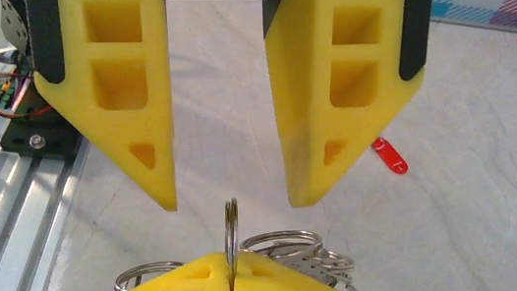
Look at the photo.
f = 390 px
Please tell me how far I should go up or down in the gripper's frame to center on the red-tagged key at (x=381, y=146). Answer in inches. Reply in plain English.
The TCP, moving up or down in the tool frame to center on the red-tagged key at (x=381, y=146), needs to go 5.1 inches down.
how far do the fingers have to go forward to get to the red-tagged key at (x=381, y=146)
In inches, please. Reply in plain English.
The remaining forward travel before the fingers are even with the red-tagged key at (x=381, y=146) is 11.8 inches.
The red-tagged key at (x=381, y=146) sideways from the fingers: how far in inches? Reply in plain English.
Relative to the jaws, the side-to-side position of the red-tagged key at (x=381, y=146) is 6.6 inches to the right.
